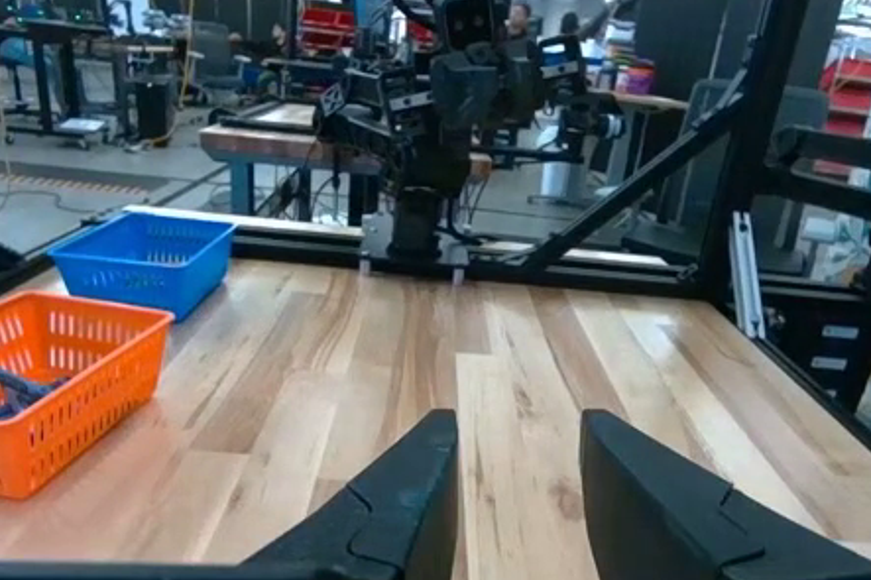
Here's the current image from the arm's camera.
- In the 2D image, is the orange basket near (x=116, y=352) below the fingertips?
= no
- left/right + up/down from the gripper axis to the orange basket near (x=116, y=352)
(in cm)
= left 22.1, down 8.6
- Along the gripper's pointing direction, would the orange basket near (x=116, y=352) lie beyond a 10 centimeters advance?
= yes
